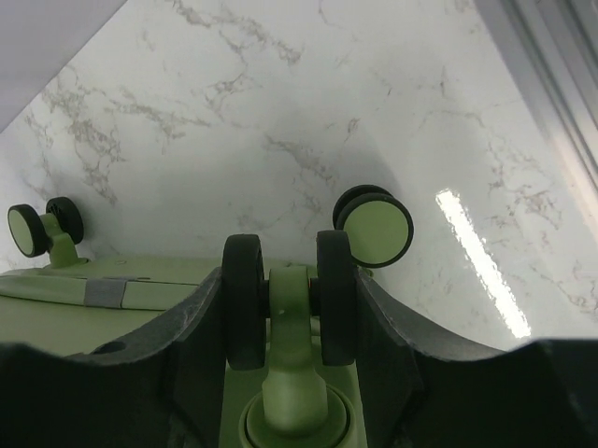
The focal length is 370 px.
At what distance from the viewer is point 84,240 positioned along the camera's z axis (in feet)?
1.344

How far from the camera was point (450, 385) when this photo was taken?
0.166 ft

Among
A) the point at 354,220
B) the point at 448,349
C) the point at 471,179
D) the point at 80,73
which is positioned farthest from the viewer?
the point at 80,73

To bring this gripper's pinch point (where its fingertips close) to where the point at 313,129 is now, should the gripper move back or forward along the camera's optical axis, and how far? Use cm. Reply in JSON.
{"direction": "forward", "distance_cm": 15.5}

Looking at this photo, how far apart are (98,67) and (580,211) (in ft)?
1.417

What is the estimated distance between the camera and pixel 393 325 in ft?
0.284

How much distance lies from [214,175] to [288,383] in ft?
0.810

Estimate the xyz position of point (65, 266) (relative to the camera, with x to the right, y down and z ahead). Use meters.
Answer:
(-0.234, 0.042, 0.366)

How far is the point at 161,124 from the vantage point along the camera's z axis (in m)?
0.344

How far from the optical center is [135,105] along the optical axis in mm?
347

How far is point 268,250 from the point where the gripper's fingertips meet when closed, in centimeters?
19.8

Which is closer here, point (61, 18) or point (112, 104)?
point (61, 18)

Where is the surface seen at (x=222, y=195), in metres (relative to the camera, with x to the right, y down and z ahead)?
(-0.070, -0.028, 0.345)

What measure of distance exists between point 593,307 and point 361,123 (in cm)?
22.9

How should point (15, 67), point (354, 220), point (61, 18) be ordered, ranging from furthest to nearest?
point (15, 67), point (61, 18), point (354, 220)

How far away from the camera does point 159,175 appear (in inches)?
14.15

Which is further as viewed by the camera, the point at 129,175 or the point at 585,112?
the point at 129,175

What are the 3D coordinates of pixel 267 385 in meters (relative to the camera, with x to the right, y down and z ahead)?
(-0.011, 0.059, 0.134)

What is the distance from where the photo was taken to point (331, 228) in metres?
0.322

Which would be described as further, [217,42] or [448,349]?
[217,42]

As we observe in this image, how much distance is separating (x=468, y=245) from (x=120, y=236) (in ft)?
1.130

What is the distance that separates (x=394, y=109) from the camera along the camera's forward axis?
0.283 m

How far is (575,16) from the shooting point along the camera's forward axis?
24.5 centimetres

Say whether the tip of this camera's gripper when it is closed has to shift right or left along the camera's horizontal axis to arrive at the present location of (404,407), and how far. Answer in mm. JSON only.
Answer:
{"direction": "right", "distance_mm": 22}

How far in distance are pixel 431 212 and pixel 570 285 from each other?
118 mm

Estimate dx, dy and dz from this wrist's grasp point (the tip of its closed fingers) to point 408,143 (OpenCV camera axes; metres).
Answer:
(0.089, -0.085, 0.137)

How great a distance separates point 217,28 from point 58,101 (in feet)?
0.636
